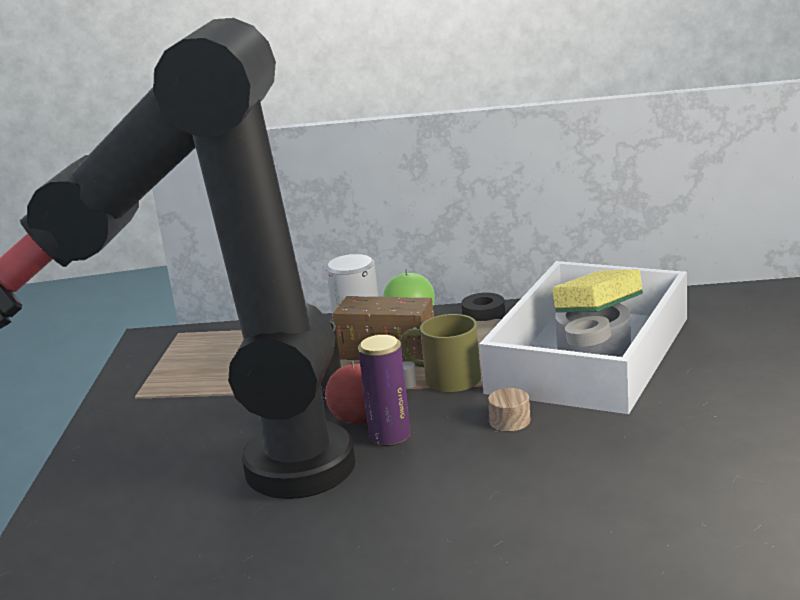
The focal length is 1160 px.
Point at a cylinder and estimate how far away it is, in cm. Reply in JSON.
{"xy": [509, 409], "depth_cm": 145.3}
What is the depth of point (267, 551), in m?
1.280
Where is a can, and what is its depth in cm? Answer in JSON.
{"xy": [384, 390], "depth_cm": 142.8}
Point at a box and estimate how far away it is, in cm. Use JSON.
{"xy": [379, 320], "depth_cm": 165.7}
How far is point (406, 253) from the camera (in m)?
2.182
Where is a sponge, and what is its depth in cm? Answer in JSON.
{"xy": [597, 290], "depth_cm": 158.7}
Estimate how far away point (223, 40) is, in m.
1.187
